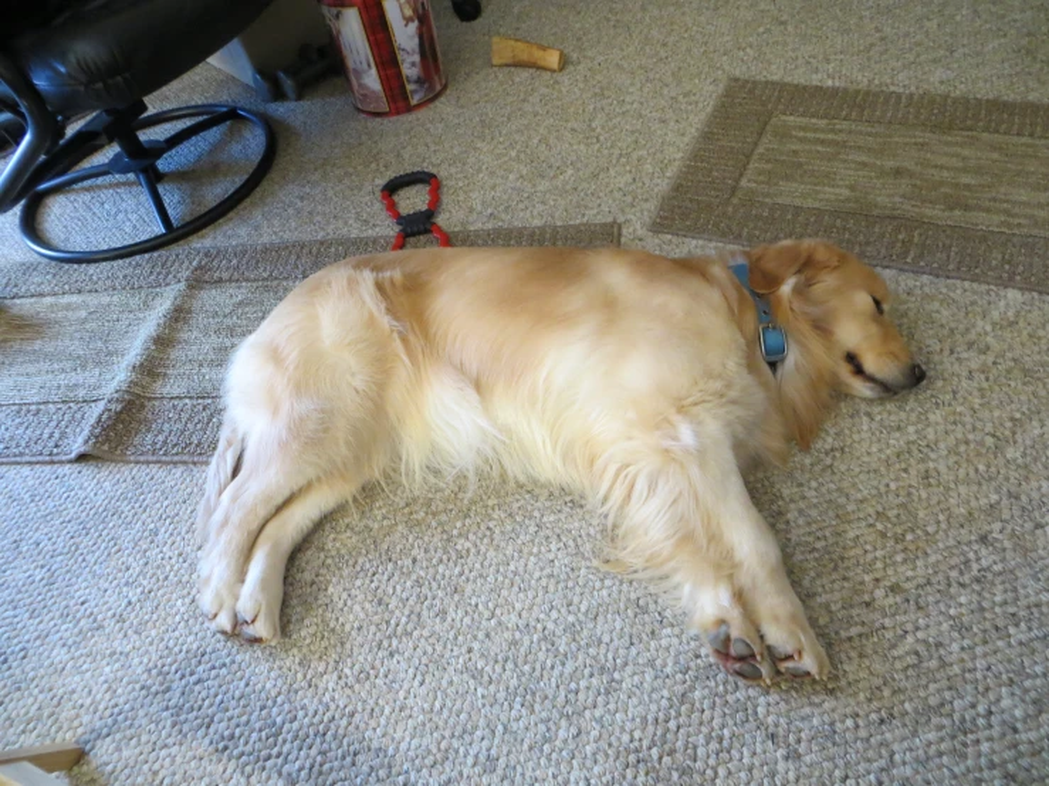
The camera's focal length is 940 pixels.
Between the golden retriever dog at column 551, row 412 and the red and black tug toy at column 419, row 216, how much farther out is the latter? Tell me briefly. Around 0.48 m deeper.
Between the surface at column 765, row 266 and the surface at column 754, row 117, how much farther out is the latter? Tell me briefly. Around 0.60 m deeper.
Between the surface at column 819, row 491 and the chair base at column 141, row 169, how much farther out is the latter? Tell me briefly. Around 0.60 m deeper.
